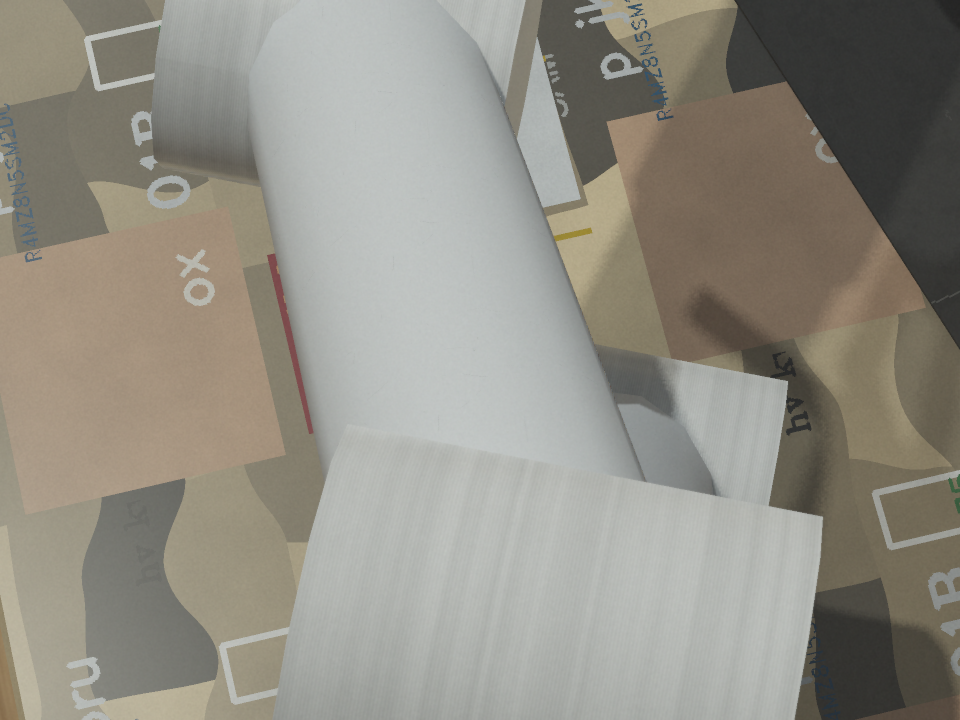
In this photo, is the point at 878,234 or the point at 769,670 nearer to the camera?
the point at 769,670

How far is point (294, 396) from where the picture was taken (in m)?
0.973

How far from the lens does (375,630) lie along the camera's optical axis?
0.501 metres

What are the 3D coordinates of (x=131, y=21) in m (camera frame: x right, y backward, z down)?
(-0.107, -1.010, -0.104)

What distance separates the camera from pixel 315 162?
659 millimetres

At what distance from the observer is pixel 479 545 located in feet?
1.664

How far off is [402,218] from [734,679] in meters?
0.154

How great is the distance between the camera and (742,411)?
783mm

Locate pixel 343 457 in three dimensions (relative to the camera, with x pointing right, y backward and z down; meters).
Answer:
(-0.021, -0.518, 0.015)

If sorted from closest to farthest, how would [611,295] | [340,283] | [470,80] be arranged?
[340,283], [470,80], [611,295]

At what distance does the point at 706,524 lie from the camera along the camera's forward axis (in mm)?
516

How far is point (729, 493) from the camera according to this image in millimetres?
772

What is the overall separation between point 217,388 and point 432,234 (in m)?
0.367

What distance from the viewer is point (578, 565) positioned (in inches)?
19.93

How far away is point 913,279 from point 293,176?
0.360 metres

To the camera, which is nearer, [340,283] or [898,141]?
[340,283]

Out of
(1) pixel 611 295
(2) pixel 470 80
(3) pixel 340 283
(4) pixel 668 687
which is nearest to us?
(4) pixel 668 687

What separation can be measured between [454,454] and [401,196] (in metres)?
0.114

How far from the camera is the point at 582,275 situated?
985 mm

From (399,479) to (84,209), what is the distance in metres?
0.492

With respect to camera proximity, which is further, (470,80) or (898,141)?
(898,141)

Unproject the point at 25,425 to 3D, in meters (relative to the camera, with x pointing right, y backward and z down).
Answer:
(-0.134, -0.970, 0.019)

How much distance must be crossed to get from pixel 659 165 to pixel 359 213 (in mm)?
375
